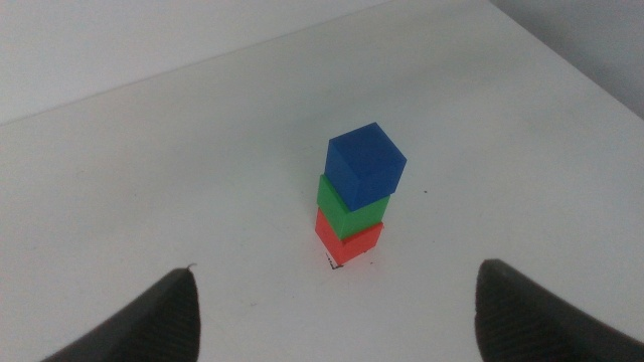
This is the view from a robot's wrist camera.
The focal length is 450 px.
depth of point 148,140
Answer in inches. 22.6 inches from the camera.
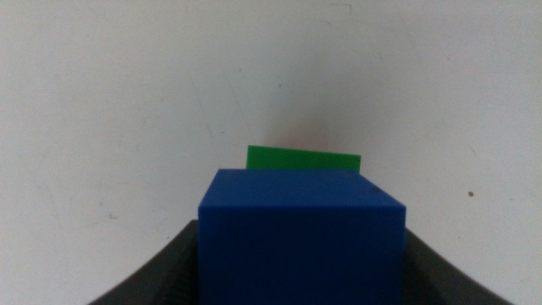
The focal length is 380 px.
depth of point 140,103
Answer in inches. 10.2 inches from the camera.
